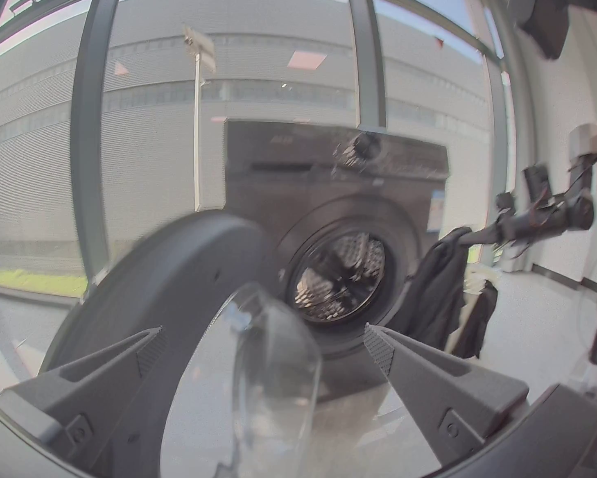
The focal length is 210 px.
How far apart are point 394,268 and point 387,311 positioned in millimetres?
134

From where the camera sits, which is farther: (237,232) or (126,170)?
(126,170)

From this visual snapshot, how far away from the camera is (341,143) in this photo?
0.419 meters

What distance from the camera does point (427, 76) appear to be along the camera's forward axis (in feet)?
3.628

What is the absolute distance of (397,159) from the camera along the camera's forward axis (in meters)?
0.466

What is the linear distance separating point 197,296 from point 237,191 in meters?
0.287

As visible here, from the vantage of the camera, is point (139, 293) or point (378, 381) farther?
point (378, 381)

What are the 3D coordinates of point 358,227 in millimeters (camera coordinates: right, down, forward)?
(139, -25, 496)

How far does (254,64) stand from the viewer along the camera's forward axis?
0.881m

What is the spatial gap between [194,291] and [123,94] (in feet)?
4.139

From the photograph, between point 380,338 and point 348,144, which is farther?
point 348,144

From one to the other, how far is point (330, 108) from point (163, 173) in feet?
3.130

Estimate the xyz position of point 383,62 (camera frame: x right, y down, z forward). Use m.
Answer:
(0.502, -0.922, 0.910)

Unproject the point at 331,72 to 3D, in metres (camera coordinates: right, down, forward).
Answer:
(0.222, -0.923, 1.006)

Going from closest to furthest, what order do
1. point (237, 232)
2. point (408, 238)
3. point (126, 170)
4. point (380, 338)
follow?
point (380, 338)
point (237, 232)
point (408, 238)
point (126, 170)

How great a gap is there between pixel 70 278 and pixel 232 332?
4.908ft

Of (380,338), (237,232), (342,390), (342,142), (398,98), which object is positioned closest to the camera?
(380,338)

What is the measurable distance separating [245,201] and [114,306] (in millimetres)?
337

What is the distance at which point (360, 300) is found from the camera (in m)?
0.667

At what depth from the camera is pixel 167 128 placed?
2.781 feet

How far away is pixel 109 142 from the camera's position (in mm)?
761

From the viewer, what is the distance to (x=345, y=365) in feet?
2.043

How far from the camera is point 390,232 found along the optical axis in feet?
1.751
